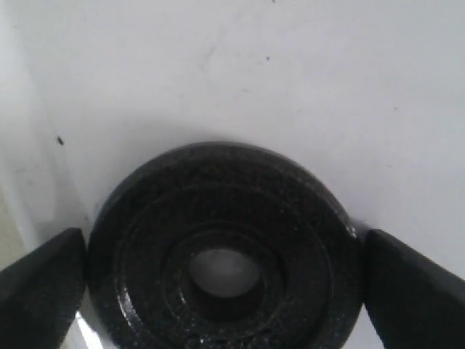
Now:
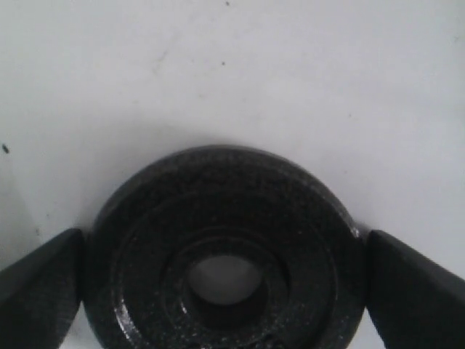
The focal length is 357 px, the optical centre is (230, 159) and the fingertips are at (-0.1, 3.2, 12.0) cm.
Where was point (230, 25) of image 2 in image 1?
[274, 25]
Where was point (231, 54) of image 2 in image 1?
[273, 52]
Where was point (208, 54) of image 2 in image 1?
[251, 53]
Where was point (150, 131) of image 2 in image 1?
[193, 127]
